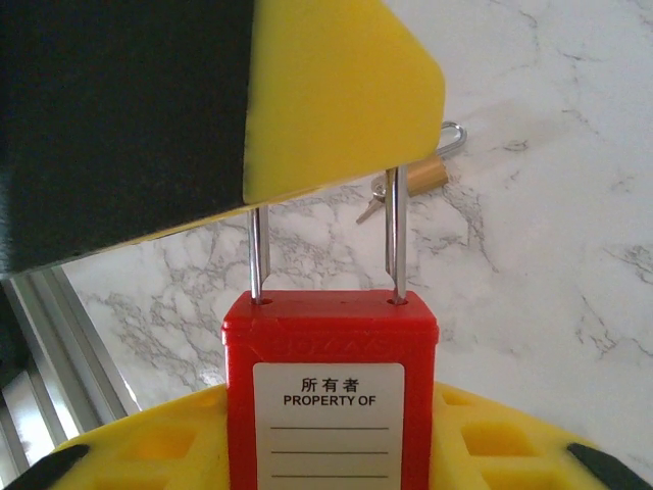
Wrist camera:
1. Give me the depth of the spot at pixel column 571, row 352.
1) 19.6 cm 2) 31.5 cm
1
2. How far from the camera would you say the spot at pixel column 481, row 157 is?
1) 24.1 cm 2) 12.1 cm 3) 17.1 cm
1
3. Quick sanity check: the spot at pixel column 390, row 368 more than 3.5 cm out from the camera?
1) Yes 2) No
1
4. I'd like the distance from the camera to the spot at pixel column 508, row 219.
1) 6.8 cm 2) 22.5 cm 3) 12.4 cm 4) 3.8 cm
2
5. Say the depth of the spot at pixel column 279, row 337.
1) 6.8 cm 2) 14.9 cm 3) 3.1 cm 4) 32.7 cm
1
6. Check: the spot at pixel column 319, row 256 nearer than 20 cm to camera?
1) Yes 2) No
2
